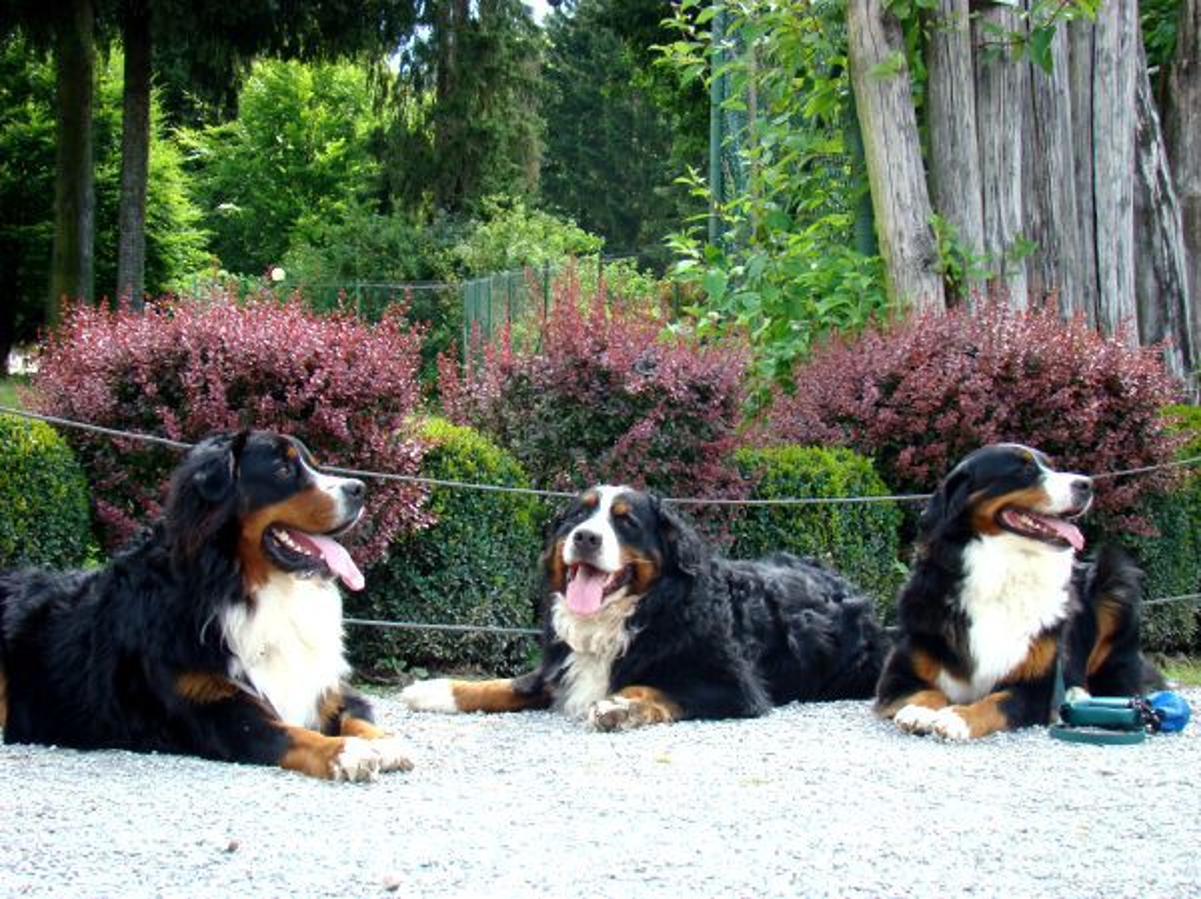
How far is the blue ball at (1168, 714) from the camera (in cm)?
718.8
